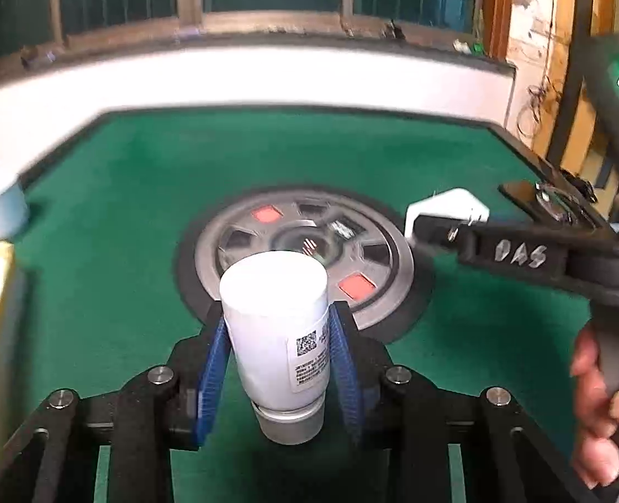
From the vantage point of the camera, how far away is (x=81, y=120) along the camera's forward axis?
3.713ft

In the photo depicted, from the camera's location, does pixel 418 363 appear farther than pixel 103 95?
No

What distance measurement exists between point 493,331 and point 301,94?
46.01 inches

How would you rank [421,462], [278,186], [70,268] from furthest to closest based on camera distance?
1. [278,186]
2. [70,268]
3. [421,462]

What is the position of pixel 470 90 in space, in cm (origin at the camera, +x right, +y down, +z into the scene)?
(69.2, -64.8, 119.3)

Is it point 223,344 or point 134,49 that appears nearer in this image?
point 223,344

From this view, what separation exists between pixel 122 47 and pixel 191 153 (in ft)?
3.271

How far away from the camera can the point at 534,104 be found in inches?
46.86

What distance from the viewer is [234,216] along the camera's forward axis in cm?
33.2

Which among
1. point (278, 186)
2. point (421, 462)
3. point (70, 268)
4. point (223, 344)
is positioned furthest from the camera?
point (278, 186)

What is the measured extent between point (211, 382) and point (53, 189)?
42.5 cm

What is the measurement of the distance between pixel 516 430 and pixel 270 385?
0.078 metres

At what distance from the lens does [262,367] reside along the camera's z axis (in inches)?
4.07

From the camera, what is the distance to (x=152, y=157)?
43.0 cm

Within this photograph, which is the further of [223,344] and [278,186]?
[278,186]

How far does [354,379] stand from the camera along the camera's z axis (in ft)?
0.273

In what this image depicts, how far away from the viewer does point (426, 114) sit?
0.656 m

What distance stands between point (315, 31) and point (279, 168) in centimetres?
94.6

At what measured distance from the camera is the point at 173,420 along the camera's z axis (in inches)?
2.63

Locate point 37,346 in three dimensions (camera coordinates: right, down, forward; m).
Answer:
(-0.199, 0.077, 0.187)

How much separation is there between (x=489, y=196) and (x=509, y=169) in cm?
13.4

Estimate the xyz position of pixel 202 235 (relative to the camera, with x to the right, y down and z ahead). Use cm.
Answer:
(-9.9, -1.4, 30.4)

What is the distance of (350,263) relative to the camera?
291 mm
